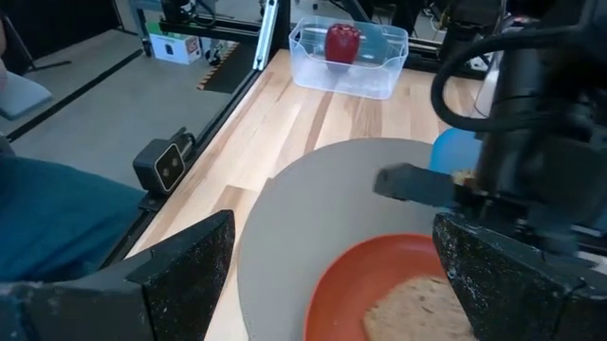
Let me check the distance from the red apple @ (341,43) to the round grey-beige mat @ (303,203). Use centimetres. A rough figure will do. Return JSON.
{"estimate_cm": 34}
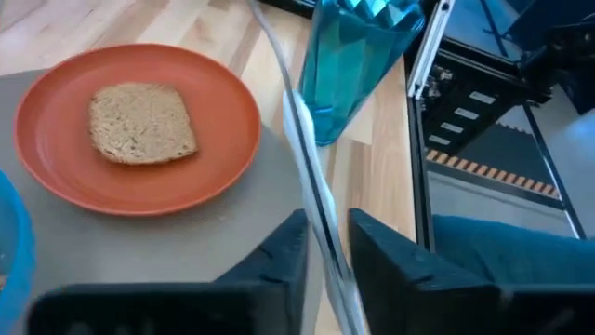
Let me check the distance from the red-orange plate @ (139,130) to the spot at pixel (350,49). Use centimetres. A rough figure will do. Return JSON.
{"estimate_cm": 20}
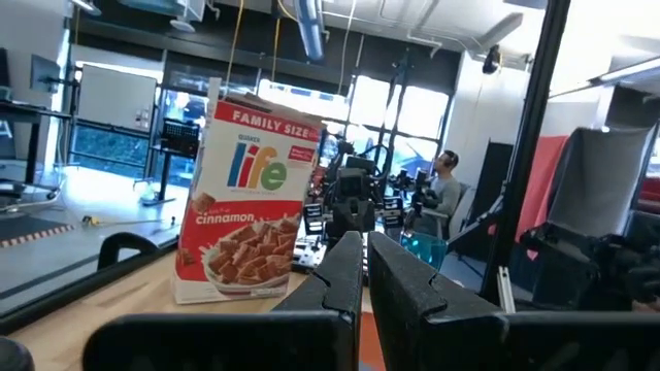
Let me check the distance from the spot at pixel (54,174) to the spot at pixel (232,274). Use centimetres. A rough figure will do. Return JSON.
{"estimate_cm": 496}
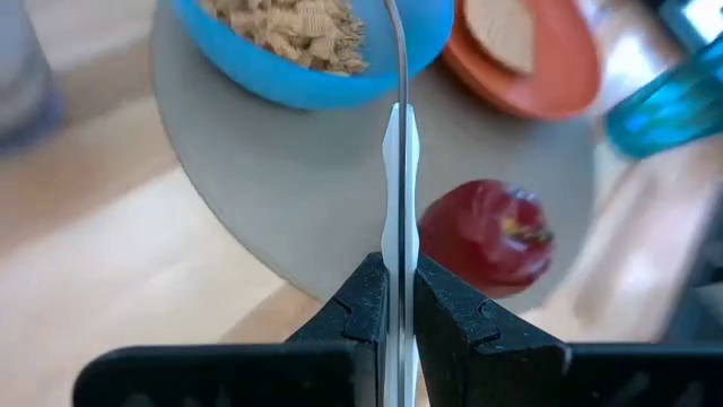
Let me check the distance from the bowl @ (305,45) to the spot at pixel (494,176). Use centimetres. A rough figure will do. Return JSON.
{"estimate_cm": 17}
